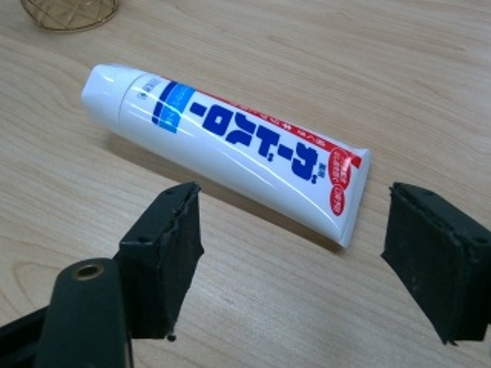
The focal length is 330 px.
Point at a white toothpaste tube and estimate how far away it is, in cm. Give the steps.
Location: (295, 170)
Edge pixels: (94, 69), (360, 200)
Apparent span = √((360 - 94)² + (200 - 69)²) = 297 px
True span ≈ 15.3 cm
Depth = focal length · true span / apparent span = 330 · 15.3 / 297 = 17.0 cm
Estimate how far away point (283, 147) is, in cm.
16.5
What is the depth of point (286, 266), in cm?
15.6
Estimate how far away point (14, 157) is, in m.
0.190
